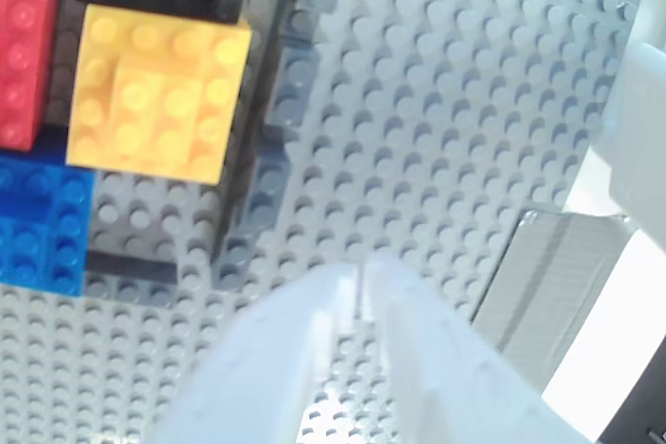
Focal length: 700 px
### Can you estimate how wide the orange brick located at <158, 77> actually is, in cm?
3.1 cm

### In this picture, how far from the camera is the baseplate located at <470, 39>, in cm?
16.2 cm

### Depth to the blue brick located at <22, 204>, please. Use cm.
13.0 cm

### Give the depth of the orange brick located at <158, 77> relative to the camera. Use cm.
11.9 cm

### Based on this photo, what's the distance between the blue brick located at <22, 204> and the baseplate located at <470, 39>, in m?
0.109 m

